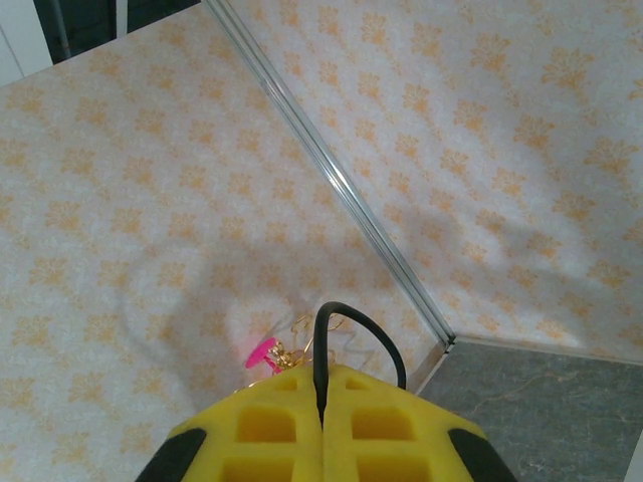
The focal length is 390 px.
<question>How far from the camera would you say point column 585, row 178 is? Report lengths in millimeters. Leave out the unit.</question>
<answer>516</answer>
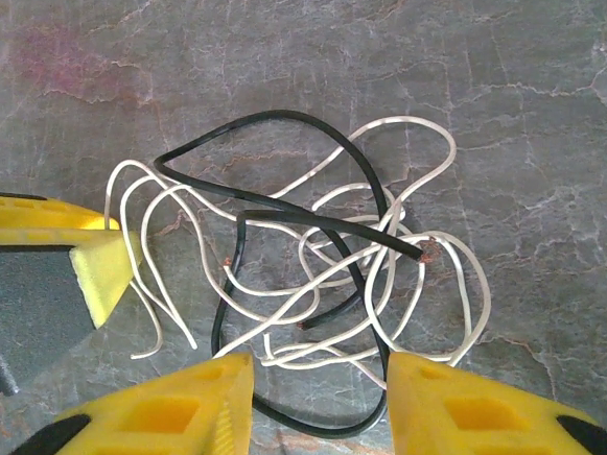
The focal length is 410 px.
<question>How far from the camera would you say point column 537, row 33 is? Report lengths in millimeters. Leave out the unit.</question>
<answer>122</answer>
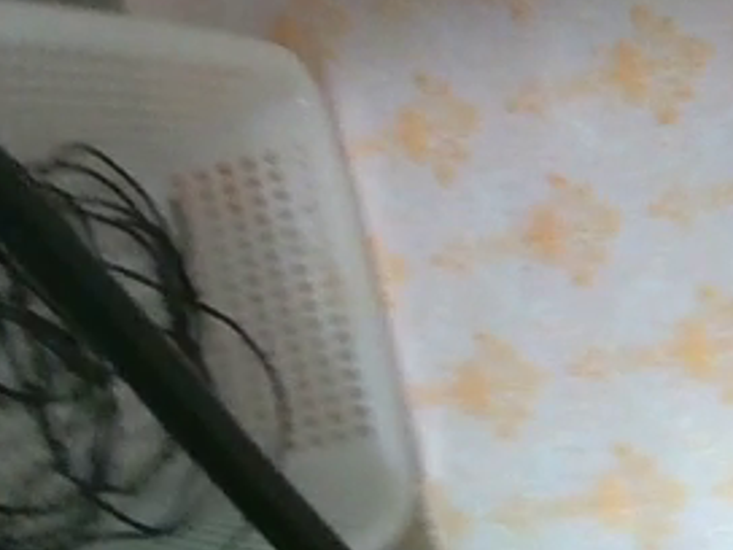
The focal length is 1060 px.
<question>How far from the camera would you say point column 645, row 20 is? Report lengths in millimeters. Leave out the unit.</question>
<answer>502</answer>
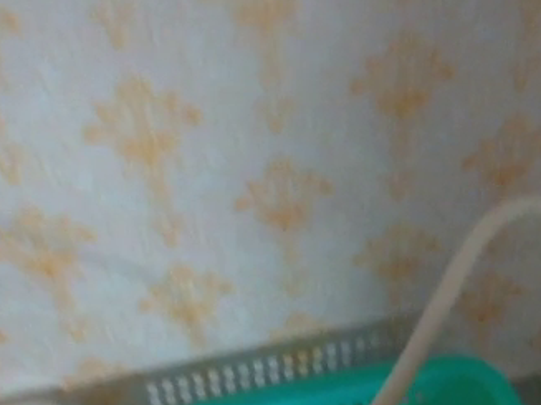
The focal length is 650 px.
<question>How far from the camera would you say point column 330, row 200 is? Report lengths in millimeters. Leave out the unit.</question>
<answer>394</answer>
